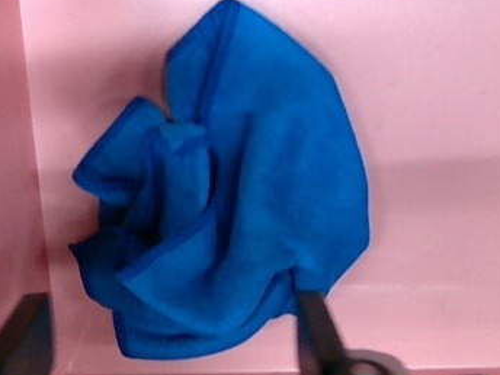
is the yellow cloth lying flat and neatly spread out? no, the cloth is blue and it's crumpled up.
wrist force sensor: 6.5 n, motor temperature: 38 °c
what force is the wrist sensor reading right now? the wrist force sensor reads 6.5 n.
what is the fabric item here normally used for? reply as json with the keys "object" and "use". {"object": "cloth", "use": "wiping and drying surfaces"}
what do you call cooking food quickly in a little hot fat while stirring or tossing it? sautéing
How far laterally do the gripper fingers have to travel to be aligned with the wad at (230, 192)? 2.1cm right.
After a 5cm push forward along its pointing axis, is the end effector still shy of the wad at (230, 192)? Yes.
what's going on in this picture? a bunched-up blue cloth is lying on a pink surface, with dark gripper fingers showing at the bottom edge.
